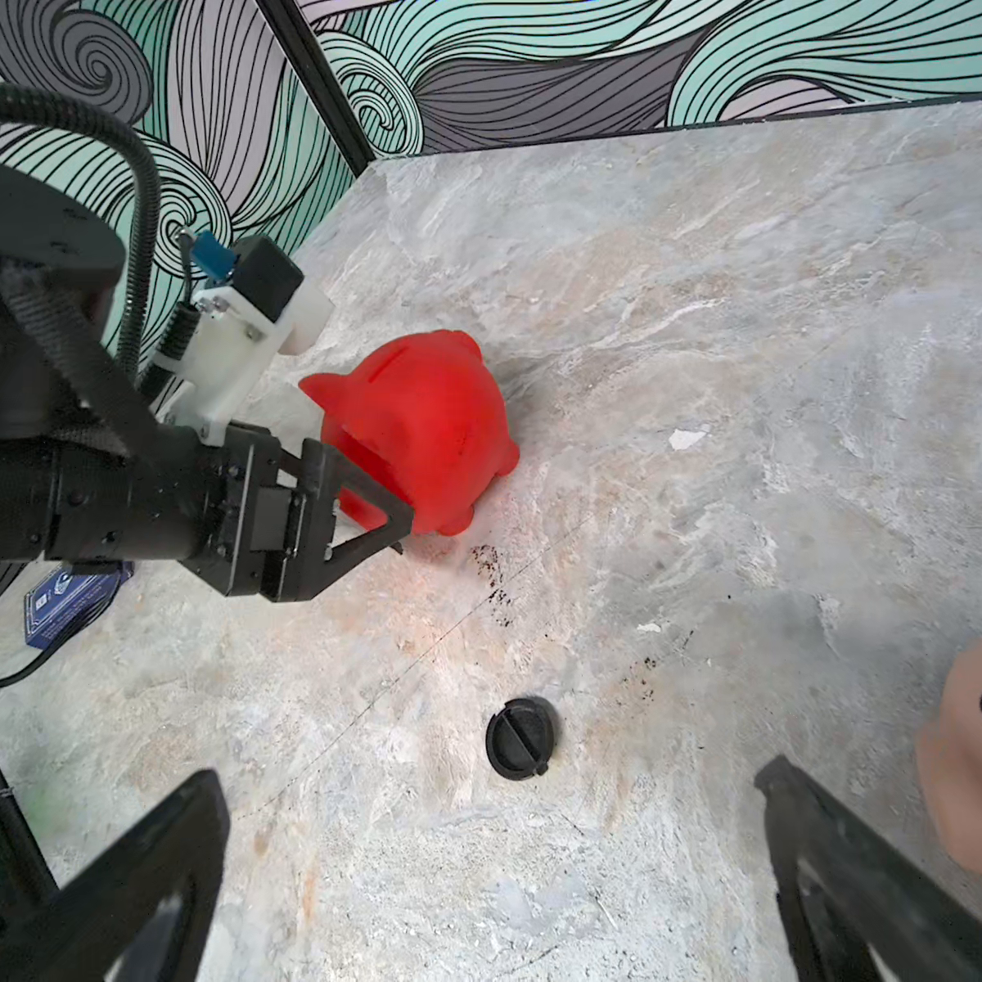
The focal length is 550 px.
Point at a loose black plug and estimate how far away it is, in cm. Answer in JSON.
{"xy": [523, 738], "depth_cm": 27.5}
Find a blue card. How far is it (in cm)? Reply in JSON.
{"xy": [69, 599], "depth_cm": 45.7}
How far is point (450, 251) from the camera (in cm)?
54.6
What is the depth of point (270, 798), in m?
0.31
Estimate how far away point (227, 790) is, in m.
0.33
